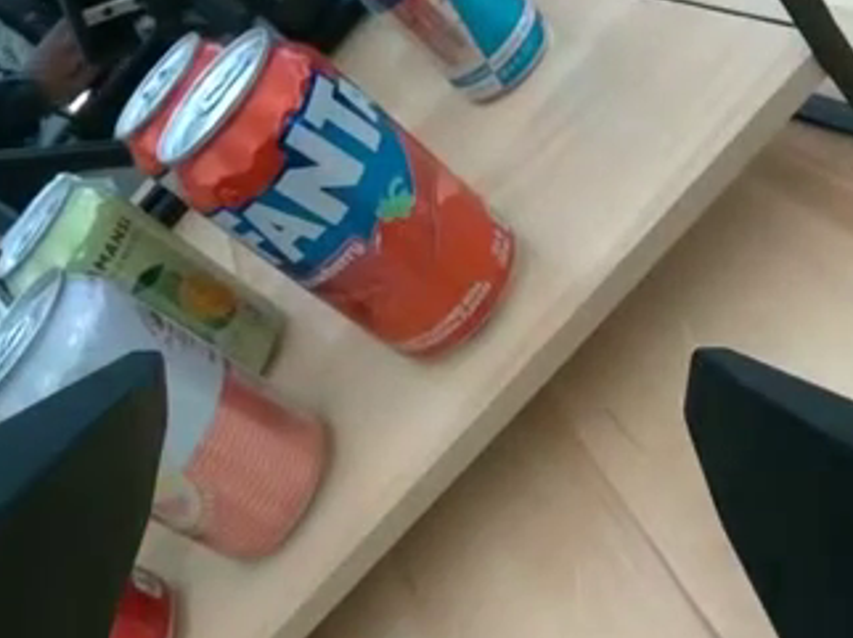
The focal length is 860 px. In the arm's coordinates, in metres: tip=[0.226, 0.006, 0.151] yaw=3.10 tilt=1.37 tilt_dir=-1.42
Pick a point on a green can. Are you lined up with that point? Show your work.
Green can: at (83, 228)
Going straight down, the gripper lands: below the picture
Error right in the picture ≈ -0.185 m
Error up in the picture ≈ 0.215 m
Picture right, in the arm's axes = (cos(yaw), sin(yaw)) = (cos(3.10), sin(3.10)) = (-0.999, 0.042)
Picture up, in the arm's axes = (-sin(yaw), cos(yaw)) = (-0.042, -0.999)
Move = error right · picture right + error up · picture up = -0.185 · (-0.999, 0.042) + 0.215 · (-0.042, -0.999) = (0.176, -0.223) m
Target = tip + move = (0.226, 0.006) + (0.176, -0.223) = (0.402, -0.217) m
Distance to move = √(0.176² + (-0.223)²) = 0.284 m
Lined up (within 0.02 m)? 0.284 ≥ 0.02, so no
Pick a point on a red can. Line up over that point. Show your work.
Red can: at (305, 173)
Going straight down, the gripper lands: below the picture
Error right in the picture ≈ -0.062 m
Error up in the picture ≈ 0.144 m
Picture right, in the arm's axes = (cos(yaw), sin(yaw)) = (cos(3.10), sin(3.10)) = (-0.999, 0.042)
Picture up, in the arm's axes = (-sin(yaw), cos(yaw)) = (-0.042, -0.999)
Move = error right · picture right + error up · picture up = -0.062 · (-0.999, 0.042) + 0.144 · (-0.042, -0.999) = (0.056, -0.146) m
Target = tip + move = (0.226, 0.006) + (0.056, -0.146) = (0.282, -0.140) m
Distance to move = √(0.056² + (-0.146)²) = 0.156 m
Lined up before the move (within 0.02 m)? 0.156 ≥ 0.02, so no
